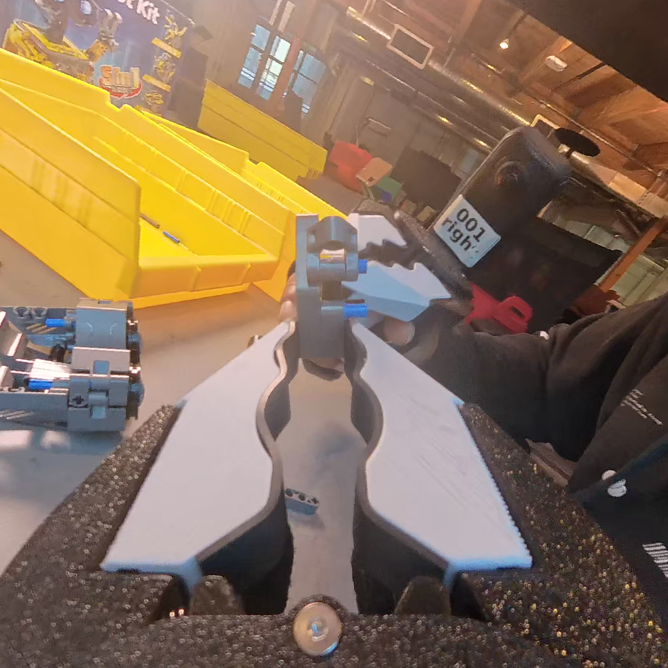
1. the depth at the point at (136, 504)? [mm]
69 mm
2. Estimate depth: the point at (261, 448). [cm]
8.2 cm
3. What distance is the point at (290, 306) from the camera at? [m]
0.311 m
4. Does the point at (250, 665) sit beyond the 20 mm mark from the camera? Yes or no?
yes
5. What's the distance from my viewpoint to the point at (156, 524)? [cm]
6.6 cm
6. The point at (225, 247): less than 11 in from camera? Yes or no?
no
